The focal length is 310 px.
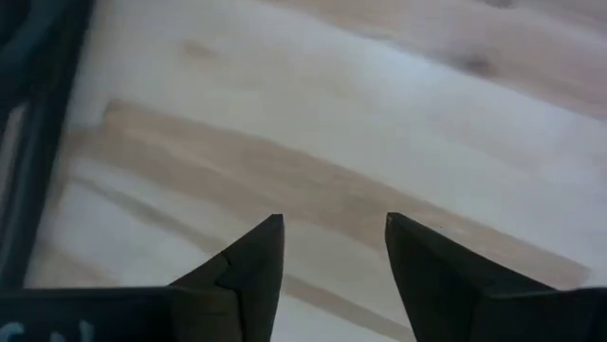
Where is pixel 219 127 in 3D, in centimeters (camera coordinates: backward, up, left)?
(-23.2, 3.5, 6.6)

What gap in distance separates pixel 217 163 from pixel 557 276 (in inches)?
9.74

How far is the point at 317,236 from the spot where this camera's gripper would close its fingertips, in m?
0.120

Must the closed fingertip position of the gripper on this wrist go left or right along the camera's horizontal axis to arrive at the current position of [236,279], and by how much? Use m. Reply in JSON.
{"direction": "left", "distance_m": 0.024}

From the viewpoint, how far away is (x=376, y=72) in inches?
8.16

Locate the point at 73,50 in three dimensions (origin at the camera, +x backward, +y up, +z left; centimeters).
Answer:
(-24.2, 9.8, 18.6)

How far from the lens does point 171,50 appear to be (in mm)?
233

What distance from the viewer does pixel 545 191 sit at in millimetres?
196

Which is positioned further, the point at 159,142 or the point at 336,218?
the point at 159,142

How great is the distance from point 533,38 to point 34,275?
0.440 metres

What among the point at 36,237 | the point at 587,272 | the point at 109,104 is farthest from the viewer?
the point at 36,237

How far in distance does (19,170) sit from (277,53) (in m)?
0.238

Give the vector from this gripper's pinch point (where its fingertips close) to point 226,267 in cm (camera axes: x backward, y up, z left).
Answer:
(4.3, -0.1, 2.8)

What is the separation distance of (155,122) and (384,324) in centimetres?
23.3

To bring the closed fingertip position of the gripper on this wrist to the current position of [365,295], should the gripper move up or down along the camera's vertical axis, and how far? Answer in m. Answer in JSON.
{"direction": "down", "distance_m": 0.070}

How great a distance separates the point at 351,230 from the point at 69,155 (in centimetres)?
24.5

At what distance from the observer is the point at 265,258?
0.076 m

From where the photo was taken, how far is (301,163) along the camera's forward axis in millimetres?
223

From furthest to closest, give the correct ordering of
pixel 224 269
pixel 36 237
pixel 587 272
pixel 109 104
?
pixel 36 237 → pixel 109 104 → pixel 587 272 → pixel 224 269

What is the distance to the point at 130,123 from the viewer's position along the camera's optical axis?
0.807ft

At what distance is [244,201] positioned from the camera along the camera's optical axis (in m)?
0.235

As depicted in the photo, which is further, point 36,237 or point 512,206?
point 36,237

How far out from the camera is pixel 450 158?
20.5 centimetres

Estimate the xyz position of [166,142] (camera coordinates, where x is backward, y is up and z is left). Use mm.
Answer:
(-242, 25, 111)

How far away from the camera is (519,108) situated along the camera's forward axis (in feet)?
0.636

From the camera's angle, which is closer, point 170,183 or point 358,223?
point 358,223

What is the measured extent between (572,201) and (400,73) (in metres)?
0.137
